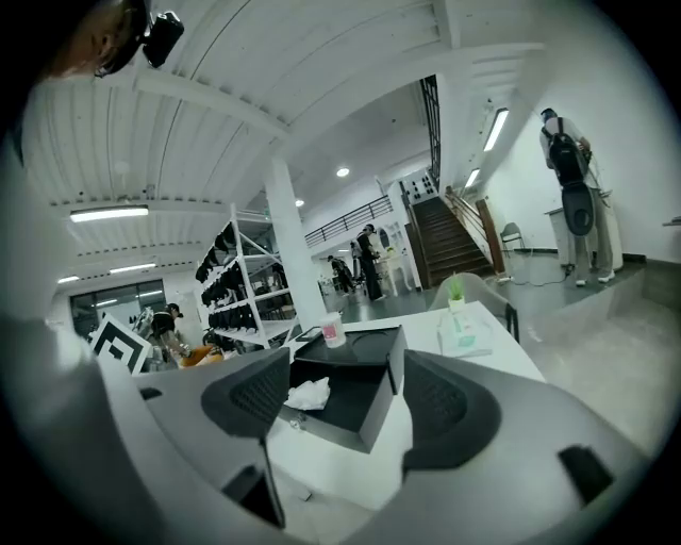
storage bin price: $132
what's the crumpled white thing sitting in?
it's sitting in the open black box on the white table.
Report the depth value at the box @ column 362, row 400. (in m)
About 0.23 metres.
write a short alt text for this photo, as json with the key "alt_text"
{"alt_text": "fisheye view from a gripper over a white table in a bright workshop, with shelves, a staircase and several people in the background"}
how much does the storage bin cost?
the storage bin costs $132.
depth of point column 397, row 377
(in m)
Close to 0.25 metres.
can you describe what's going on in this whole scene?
a two-fingered gripper is held over a white table with an open black box, a small cup and a little green plant on it. behind it is a bright white room with metal shelves full of dark items, a wooden staircase and a railing up above. a few people are standing around, including one on the right wearing a dark backpack.
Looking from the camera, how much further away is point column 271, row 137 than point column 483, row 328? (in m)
About 1.33 metres further away.
